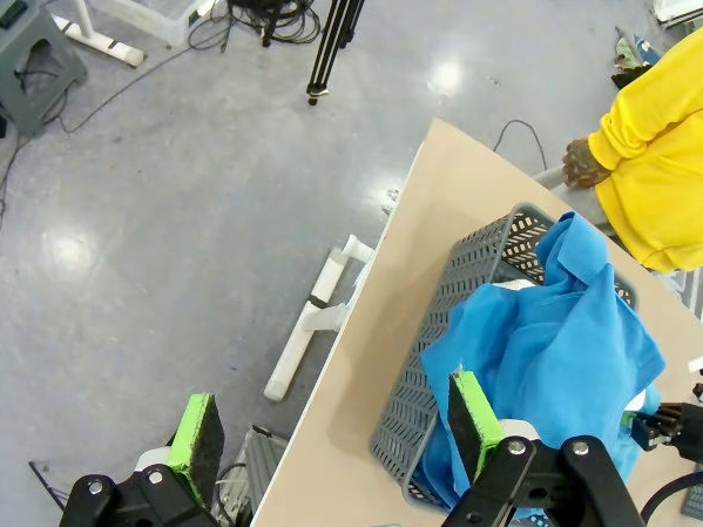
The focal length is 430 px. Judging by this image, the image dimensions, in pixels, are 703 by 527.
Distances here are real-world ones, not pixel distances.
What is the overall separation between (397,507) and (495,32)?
6.622ft

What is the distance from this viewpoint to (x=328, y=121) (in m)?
1.442

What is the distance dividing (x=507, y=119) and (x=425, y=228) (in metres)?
1.431

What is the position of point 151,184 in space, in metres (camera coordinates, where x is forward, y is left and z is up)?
(1.249, 0.642, 0.254)

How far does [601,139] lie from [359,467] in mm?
714

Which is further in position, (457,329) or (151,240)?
(151,240)

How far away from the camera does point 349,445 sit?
0.437 m

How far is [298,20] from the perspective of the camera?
1479 millimetres

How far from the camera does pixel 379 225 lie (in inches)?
56.48

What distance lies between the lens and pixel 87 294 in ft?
3.760

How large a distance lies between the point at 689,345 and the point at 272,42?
1598mm

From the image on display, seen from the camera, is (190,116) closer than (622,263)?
No

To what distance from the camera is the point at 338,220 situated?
139.8cm

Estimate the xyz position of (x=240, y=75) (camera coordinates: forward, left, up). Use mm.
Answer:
(1381, 396, 672)

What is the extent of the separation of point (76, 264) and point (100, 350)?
28.2 cm

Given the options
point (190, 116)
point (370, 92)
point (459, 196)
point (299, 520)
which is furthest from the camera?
point (370, 92)

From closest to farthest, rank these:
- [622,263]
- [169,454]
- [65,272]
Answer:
[169,454]
[622,263]
[65,272]

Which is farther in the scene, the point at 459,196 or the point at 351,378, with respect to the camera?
the point at 459,196

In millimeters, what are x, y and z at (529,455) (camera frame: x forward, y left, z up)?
(89, -43, -46)

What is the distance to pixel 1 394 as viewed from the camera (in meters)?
1.003

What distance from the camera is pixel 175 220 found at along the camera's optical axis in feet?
4.123

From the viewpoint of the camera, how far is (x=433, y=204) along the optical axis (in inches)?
19.92

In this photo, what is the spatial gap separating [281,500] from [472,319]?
0.947ft
